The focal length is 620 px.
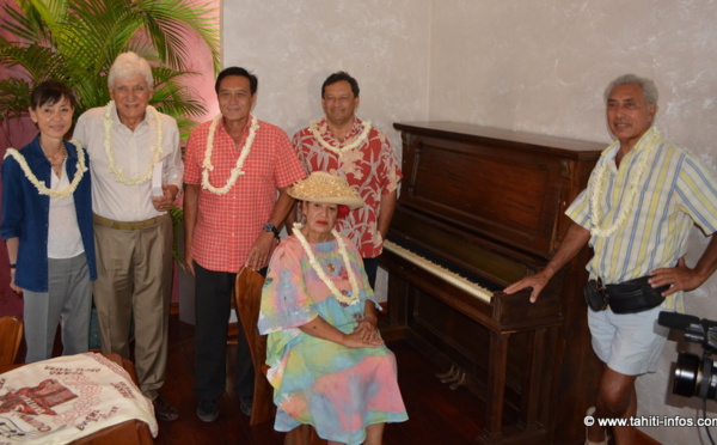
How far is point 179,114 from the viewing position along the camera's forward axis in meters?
4.21

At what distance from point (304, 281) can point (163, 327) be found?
3.50 feet

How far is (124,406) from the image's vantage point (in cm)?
188

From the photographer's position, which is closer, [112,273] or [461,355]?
[112,273]

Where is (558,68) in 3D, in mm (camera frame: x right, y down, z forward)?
(1125, -863, 3510)

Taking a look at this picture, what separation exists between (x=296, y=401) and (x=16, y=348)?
111cm

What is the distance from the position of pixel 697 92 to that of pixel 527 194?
0.88 m

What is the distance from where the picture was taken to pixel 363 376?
2740 millimetres

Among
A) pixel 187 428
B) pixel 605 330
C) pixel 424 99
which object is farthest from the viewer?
pixel 424 99

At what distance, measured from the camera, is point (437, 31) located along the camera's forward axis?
4.57 m

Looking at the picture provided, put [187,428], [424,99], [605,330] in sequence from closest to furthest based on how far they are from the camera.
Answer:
[605,330], [187,428], [424,99]

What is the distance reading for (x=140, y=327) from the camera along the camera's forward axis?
134 inches

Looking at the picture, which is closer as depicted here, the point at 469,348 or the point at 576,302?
the point at 576,302

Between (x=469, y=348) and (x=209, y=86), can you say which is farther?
(x=209, y=86)

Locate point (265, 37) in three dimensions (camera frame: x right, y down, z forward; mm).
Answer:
(-622, -1241, 4195)

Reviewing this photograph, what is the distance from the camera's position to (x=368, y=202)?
3746 mm

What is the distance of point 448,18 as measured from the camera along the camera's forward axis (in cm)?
443

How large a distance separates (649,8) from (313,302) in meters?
2.11

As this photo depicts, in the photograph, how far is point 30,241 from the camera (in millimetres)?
2891

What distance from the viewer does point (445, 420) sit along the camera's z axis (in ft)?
11.6

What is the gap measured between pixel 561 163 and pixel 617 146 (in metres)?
0.29

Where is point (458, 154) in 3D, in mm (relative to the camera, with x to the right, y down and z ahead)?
(595, -403, 3723)

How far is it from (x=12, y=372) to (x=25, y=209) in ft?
3.69
